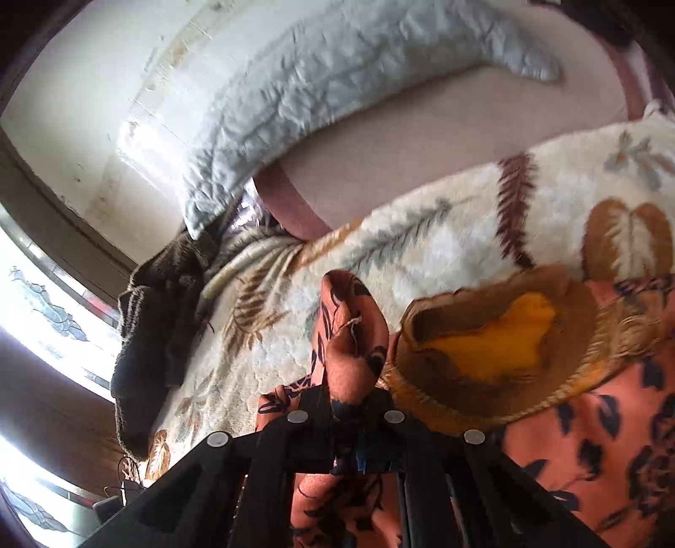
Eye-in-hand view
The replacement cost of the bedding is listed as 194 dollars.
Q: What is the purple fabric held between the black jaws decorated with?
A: The fabric is orange, with dark floral shapes
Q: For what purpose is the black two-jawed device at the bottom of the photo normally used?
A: Gripping and holding objects
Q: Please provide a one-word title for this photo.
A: Fabrics
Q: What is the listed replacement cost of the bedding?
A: The listed replacement cost of the bedding is 194 dollars.
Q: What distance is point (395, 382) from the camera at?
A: 19.4 cm
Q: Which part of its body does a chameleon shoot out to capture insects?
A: Its long, sticky tongue
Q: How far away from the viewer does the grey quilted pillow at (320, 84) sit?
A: 21.4 cm
